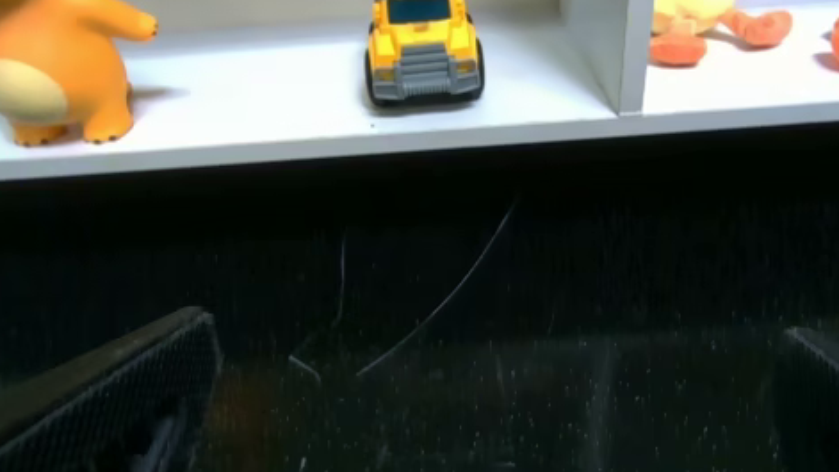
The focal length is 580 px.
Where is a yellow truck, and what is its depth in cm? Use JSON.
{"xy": [426, 50], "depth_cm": 29.9}
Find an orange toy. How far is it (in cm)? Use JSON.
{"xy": [41, 24], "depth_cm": 28.2}
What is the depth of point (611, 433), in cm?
25.1
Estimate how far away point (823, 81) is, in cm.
31.9
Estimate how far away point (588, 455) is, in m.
0.24
